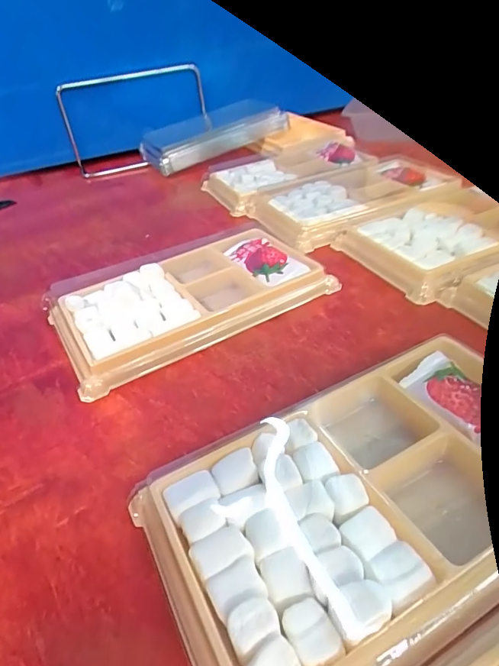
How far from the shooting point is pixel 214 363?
0.196 m

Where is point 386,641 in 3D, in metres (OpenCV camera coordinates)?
(0.030, 0.068, 0.095)

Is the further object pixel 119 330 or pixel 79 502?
pixel 119 330

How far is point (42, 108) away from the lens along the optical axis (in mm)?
459

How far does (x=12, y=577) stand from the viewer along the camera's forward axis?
0.130m

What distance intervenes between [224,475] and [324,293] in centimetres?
12.4

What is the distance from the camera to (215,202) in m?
0.363

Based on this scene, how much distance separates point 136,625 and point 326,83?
0.570 metres

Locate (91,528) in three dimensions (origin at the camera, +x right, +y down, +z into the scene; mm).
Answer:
(-51, 63, 140)

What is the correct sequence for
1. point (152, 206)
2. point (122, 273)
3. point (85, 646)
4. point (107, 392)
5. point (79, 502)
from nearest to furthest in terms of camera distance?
point (85, 646) < point (79, 502) < point (107, 392) < point (122, 273) < point (152, 206)

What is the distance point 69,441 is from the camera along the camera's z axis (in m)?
0.168

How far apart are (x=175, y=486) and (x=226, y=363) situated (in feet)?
0.237

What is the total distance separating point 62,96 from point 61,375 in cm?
38.1

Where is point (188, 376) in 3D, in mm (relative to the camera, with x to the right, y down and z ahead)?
(-27, 19, 193)

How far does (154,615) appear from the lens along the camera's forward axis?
11.7cm

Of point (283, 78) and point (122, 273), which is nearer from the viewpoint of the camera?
point (122, 273)

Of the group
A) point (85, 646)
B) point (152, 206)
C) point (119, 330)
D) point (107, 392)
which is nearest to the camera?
point (85, 646)

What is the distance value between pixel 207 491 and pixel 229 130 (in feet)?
1.279

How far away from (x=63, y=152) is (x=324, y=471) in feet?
1.591

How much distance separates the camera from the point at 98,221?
356 millimetres

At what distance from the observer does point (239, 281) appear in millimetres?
237

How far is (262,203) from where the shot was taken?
0.318 m

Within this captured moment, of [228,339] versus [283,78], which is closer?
[228,339]
